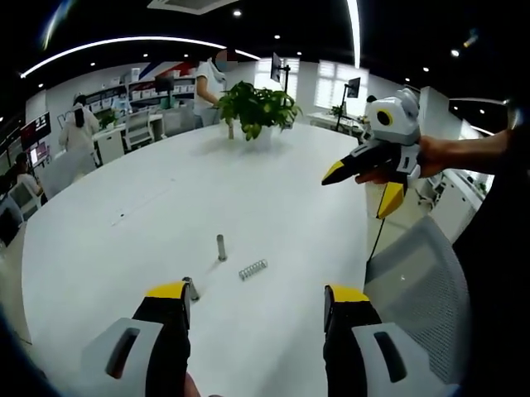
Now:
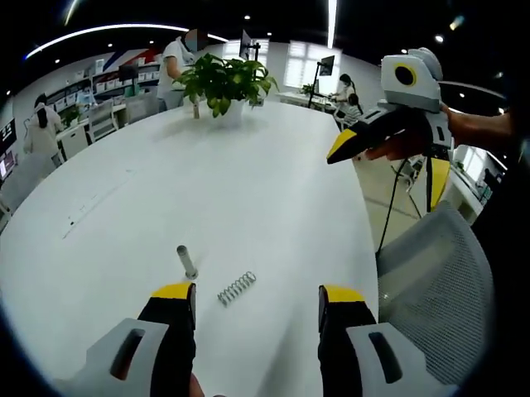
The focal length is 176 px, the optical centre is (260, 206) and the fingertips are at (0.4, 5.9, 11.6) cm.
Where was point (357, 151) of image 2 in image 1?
[345, 177]
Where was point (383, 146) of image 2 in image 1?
[370, 173]
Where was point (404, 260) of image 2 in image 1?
[389, 269]
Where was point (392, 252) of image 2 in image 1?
[380, 261]
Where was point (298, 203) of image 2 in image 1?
[311, 216]
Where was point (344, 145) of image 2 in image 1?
[335, 172]
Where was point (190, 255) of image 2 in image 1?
[224, 243]
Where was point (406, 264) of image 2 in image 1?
[390, 271]
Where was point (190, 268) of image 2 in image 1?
[223, 253]
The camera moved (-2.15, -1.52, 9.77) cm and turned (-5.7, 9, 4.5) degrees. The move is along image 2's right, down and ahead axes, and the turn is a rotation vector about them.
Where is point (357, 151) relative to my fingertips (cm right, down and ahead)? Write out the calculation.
In image 1: (345, 177)
Lens distortion: too large to triangulate
Depth ≈ 16.8 cm
Right of the camera ≈ 10.8 cm
Down from the camera ≈ -6.1 cm
From the fingertips = (right, down, depth) - fingertips = (10.8, -6.1, 16.8) - (0.4, 5.9, 11.6) = (10.4, -12.0, 5.2) cm
Would the fingertips close on that exact spot? no
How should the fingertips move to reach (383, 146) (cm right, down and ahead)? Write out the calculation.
In image 1: (370, 173)
Lens distortion: too large to triangulate
Depth ≈ 17.2 cm
Right of the camera ≈ 15.5 cm
Down from the camera ≈ -7.5 cm
From the fingertips = (right, down, depth) - fingertips = (15.5, -7.5, 17.2) - (0.4, 5.9, 11.6) = (15.1, -13.4, 5.6) cm
Would the fingertips close on that exact spot? no
